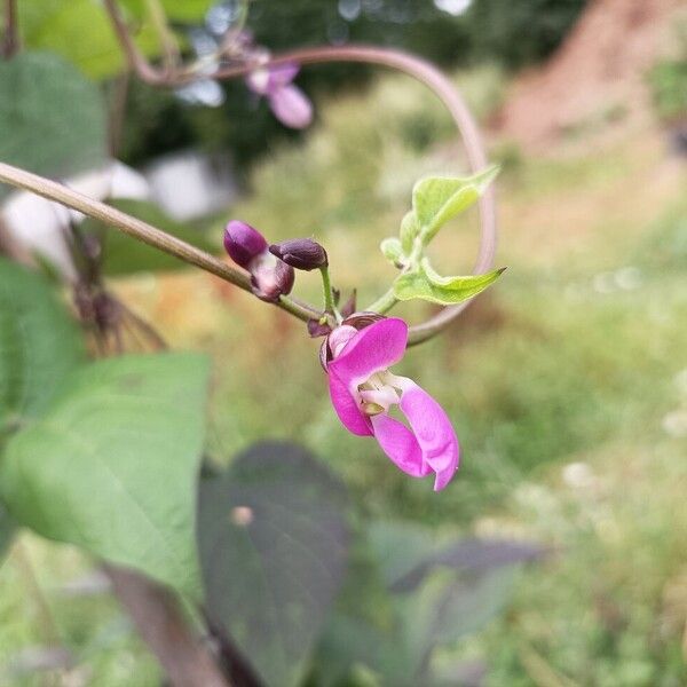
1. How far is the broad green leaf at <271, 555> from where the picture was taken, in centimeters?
I'd say 33.7 cm.
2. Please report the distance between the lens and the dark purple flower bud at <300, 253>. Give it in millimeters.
Around 191 mm.
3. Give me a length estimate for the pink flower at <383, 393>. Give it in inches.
Roughly 1.1 in at its longest.
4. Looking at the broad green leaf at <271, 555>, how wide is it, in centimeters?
I'd put it at 3.9 cm.
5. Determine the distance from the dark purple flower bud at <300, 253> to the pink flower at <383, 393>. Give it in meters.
Close to 0.025 m.
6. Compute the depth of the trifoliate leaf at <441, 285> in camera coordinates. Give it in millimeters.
About 190 mm from the camera.
